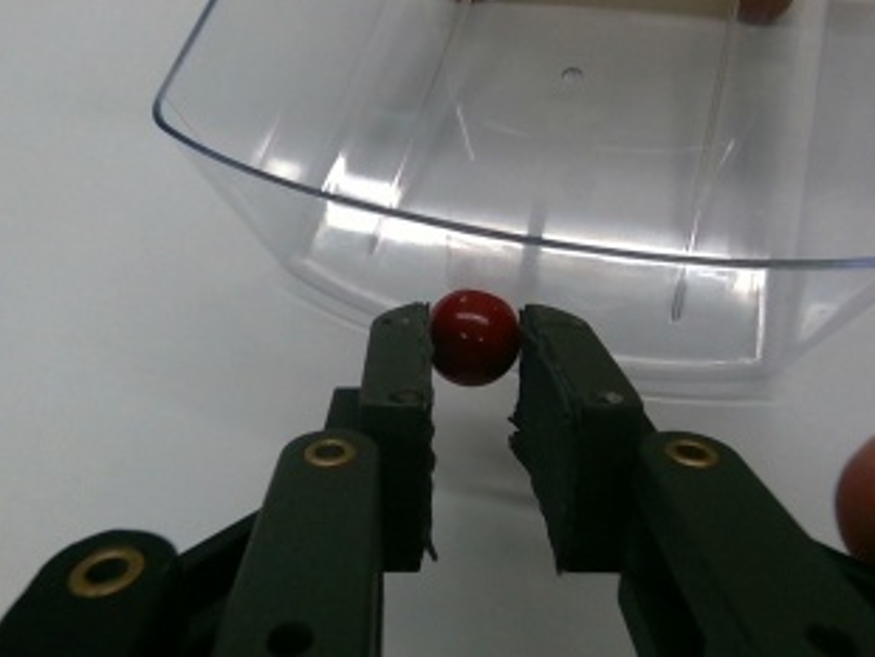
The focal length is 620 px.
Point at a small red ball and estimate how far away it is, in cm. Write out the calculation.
Location: (472, 336)
Edge pixels: (475, 291), (475, 384)
Size in pixels = 384 - 291 = 93 px
Real size ~ 1.6 cm
Distance = focal length * real size / size in pixels = 620 * 1.6 / 93 = 10.7 cm
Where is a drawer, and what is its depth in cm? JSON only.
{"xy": [563, 193], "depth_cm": 16.8}
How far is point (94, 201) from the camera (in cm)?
19.0
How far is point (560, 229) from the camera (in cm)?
16.2
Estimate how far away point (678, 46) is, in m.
0.193
